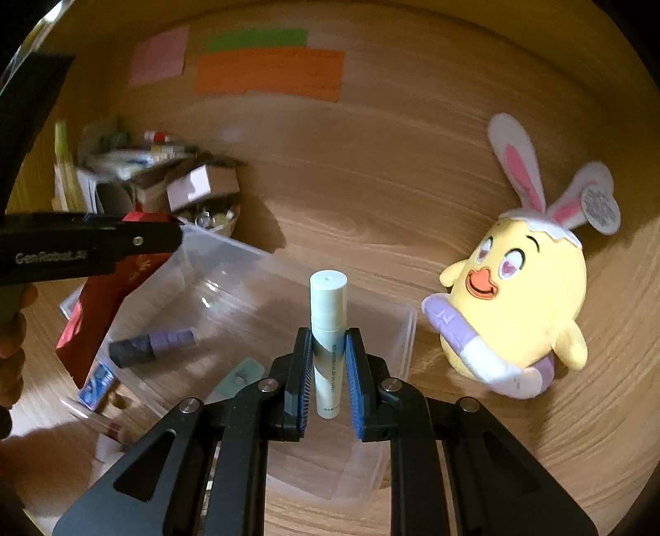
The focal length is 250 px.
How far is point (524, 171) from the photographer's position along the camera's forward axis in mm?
186

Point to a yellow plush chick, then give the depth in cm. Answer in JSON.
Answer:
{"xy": [516, 305], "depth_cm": 16.2}

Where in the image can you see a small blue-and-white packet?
(97, 386)

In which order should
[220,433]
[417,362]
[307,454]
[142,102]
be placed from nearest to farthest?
[220,433], [307,454], [417,362], [142,102]

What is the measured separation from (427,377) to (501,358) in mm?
91

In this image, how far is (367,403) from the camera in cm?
7.0

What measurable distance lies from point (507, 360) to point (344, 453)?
15.1 cm

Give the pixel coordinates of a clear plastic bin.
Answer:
(406, 326)

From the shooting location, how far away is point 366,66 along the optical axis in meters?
0.204

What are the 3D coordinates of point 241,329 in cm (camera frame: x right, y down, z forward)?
(-8.5, 5.7, 24.4)

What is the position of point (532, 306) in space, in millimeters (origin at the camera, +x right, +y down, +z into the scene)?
(166, 27, 153)

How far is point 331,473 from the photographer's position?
5.90 inches

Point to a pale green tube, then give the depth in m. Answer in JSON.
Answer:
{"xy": [328, 326], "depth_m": 0.108}

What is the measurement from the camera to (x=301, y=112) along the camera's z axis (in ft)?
0.836

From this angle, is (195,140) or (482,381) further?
(195,140)

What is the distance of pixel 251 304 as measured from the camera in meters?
0.267

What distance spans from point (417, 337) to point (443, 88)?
0.924ft

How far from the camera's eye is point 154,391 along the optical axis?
0.168 metres

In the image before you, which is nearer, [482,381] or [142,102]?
[482,381]

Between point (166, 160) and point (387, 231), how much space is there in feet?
0.951

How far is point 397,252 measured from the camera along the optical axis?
1.071ft
